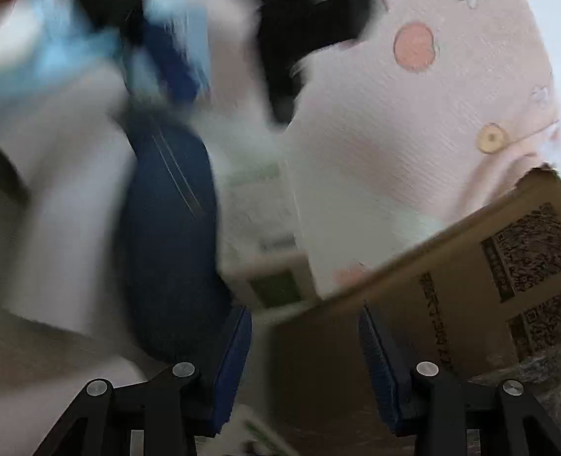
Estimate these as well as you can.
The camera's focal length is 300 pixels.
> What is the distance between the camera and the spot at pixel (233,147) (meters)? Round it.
0.27 m
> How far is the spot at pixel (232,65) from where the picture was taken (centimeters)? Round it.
30 cm
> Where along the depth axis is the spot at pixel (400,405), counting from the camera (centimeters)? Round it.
6 cm
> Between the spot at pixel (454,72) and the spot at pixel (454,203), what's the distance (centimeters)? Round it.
20 cm
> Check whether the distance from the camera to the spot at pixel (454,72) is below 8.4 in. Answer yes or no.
no
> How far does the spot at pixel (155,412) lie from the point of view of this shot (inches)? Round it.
2 in
